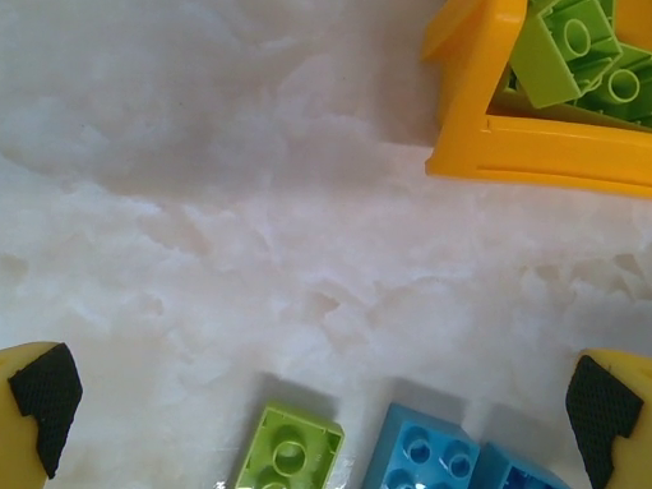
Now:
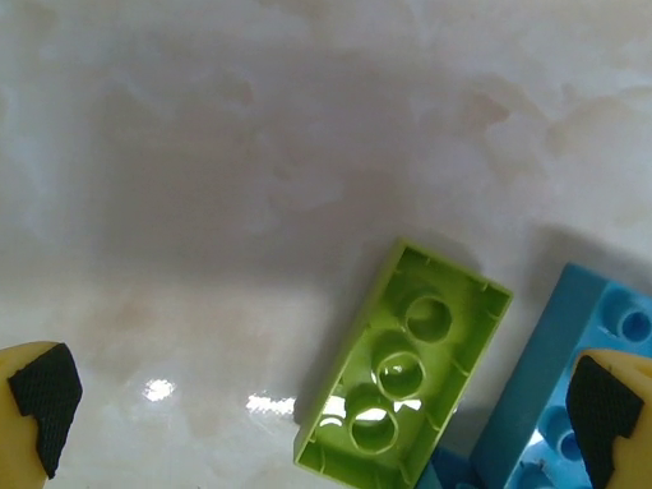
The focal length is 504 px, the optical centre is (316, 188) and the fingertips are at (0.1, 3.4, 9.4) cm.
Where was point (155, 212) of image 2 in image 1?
[98, 396]
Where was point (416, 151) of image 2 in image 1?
[277, 336]
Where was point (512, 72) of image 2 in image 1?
[338, 276]
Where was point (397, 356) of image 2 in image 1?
[270, 486]
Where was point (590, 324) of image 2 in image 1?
[394, 452]
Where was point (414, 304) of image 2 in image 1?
[278, 448]
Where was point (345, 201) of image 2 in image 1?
[230, 375]
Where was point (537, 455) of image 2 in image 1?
out of view
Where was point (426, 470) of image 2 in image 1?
out of view
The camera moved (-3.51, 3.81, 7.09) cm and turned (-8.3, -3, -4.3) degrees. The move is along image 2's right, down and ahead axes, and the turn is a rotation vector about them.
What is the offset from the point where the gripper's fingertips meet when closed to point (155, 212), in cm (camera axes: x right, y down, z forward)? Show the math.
In image 1: (98, 396)
Lens distortion: small
Corrected for the turn = (98, 396) rotated by (8.3, 3, 4.3) degrees = (126, 297)
Shift in y = 297 - 212 = 85 px
Pixels from centre = 297 - 188 = 109 px
Depth = (focal length * move down - pixels from centre * move ahead) / shift = (504 * 3.81 - 109 * 7.09) / 85 = (1920.24 - 772.81) / 85 = 1147.43 / 85 = 13.5 cm
Right of the camera = (x - centre x) * depth / focal length = (155 - 316) * 13.5 / 504 = -4.3 cm
Down from the camera = (y - centre y) * depth / focal length = (212 - 188) * 13.5 / 504 = 0.6 cm
From the fingertips = (right, down, depth) - fingertips = (-4.3, 0.6, 13.5) - (0.1, 3.4, 9.4) = (-4.4, -2.8, 4.1) cm
Would the fingertips close on that exact spot? no
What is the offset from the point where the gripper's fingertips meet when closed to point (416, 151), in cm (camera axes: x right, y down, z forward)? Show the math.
In image 1: (277, 336)
Lens distortion: small
Corrected for the turn = (277, 336) rotated by (8.3, 3, 4.3) degrees = (296, 257)
Shift in x = 296 - 416 = -120 px
Pixels from centre = 296 - 316 = -20 px
Depth = (focal length * move right - pixels from centre * move ahead) / shift = (504 * (-3.51) - (-20) * 7.09) / (-120) = (-1769.04 - (-141.8)) / (-120) = -1627.24 / (-120) = 13.6 cm
Right of the camera = (x - centre x) * depth / focal length = (416 - 316) * 13.6 / 504 = 2.7 cm
Down from the camera = (y - centre y) * depth / focal length = (151 - 188) * 13.6 / 504 = -1.0 cm
From the fingertips = (right, down, depth) - fingertips = (2.7, -1.0, 13.6) - (0.1, 3.4, 9.4) = (2.6, -4.4, 4.2) cm
Would the fingertips close on that exact spot? no
